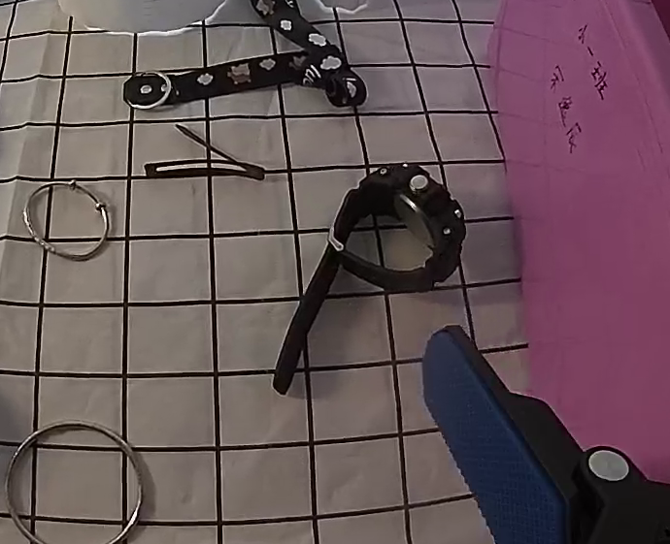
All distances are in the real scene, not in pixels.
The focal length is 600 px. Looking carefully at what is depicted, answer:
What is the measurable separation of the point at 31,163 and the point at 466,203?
268mm

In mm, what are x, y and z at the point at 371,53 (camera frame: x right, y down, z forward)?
(29, -147, 393)

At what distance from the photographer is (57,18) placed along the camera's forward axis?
361 mm

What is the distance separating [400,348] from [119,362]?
15.0 centimetres

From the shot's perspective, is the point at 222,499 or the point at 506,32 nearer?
the point at 222,499

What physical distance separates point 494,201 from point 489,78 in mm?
98

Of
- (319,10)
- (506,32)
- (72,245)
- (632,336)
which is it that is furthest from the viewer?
(319,10)

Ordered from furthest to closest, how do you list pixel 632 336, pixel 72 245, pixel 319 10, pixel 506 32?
pixel 319 10
pixel 506 32
pixel 72 245
pixel 632 336

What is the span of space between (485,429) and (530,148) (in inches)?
10.05

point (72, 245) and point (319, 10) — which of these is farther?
point (319, 10)

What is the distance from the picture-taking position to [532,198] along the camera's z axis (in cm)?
32.6

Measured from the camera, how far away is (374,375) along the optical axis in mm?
319

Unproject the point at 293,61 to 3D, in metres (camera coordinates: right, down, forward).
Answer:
(-0.024, -0.134, 0.366)

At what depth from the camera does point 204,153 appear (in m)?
0.347

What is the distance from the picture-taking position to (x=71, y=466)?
274mm

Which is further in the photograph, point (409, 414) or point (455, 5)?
point (455, 5)

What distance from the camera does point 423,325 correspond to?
33.3 centimetres

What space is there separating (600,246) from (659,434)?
0.289 ft

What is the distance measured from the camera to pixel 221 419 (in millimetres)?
297

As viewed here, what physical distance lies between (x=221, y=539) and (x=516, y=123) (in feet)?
0.926

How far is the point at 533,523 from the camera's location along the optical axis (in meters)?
0.080

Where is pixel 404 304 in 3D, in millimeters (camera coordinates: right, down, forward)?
(39, 19, 335)

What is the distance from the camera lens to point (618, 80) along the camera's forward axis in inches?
8.55
